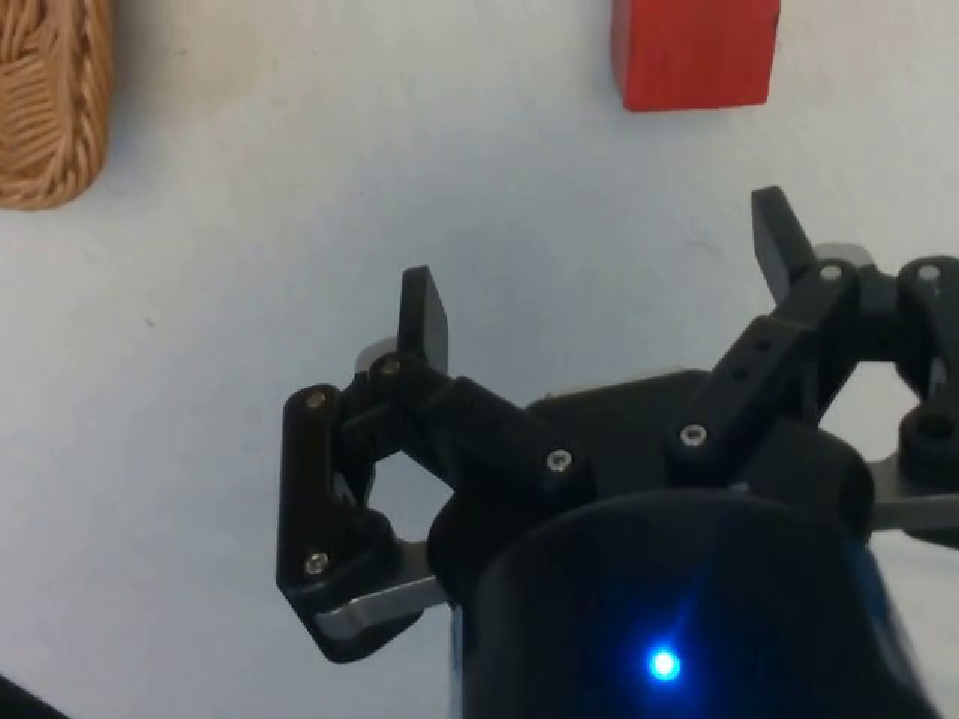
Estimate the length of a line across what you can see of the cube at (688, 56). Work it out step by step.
Real size ≈ 5.7 cm
Opposite edges: (612, 56), (773, 56)
Size in the image = 773 − 612 = 161 px
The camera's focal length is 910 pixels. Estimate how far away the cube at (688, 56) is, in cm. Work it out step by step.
Depth = focal length × real size / size in the image = 910 × 5.7 / 161 = 32.2 cm
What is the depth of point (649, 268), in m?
0.419
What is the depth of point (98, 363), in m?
0.452
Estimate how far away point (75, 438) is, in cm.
48.4
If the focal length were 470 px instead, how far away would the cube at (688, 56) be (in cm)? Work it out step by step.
Depth = focal length × real size / size in the image = 470 × 5.7 / 161 = 16.6 cm
